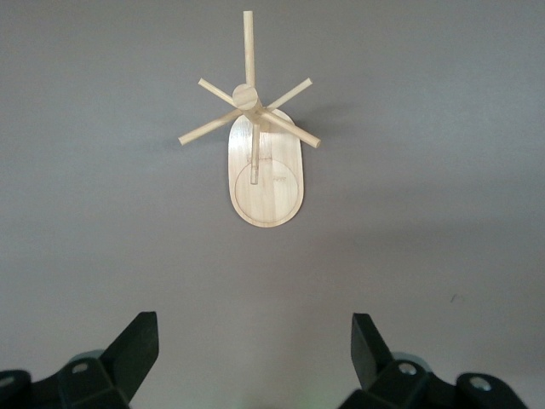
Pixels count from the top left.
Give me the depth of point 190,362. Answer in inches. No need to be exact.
It's 27 in away.
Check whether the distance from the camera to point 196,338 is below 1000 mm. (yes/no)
Yes
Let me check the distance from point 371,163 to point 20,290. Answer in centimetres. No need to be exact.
That's roughly 75 cm.
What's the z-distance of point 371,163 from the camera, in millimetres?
Roughly 613 mm.
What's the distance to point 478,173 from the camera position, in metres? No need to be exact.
It's about 0.61 m away.
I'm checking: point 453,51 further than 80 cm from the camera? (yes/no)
No
